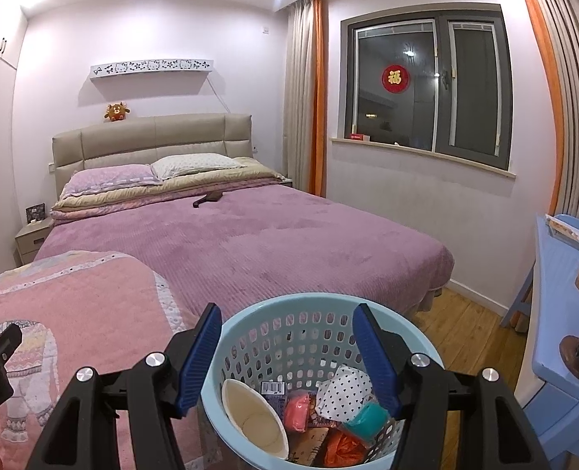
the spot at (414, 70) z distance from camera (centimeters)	156.8
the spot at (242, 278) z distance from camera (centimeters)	72.2
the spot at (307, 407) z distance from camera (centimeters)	29.5
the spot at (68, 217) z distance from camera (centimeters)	114.9
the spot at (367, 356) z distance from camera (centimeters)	9.4
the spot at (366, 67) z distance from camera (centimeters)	191.3
